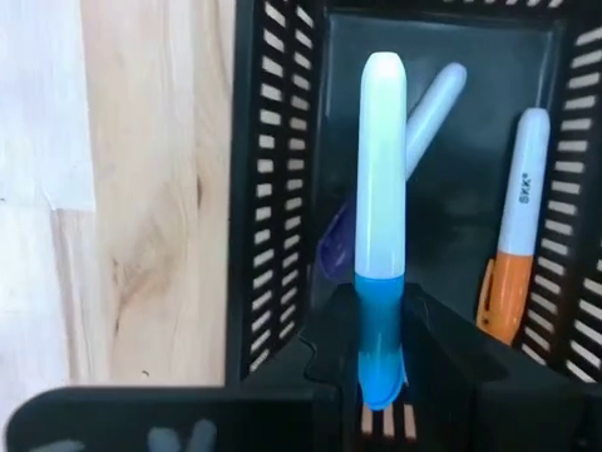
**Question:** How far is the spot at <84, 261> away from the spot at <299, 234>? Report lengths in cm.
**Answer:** The 3D distance between the spot at <84, 261> and the spot at <299, 234> comes to 10 centimeters.

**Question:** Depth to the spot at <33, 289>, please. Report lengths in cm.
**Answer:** In this image, the depth of the spot at <33, 289> is roughly 19 centimeters.

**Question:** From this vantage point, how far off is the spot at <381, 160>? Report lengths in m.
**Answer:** Measured from the camera, the spot at <381, 160> is 0.09 meters away.

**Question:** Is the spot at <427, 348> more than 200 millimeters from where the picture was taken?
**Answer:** nope

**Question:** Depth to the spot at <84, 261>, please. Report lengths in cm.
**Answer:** From the lens, the spot at <84, 261> is about 18 centimeters away.

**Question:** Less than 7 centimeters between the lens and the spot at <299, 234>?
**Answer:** nope

